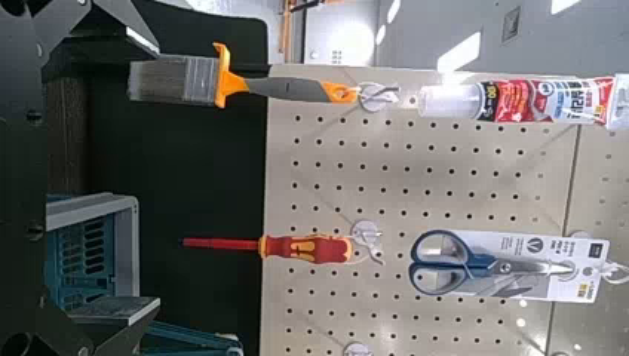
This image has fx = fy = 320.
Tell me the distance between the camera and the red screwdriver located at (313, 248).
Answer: Around 35.2 centimetres.
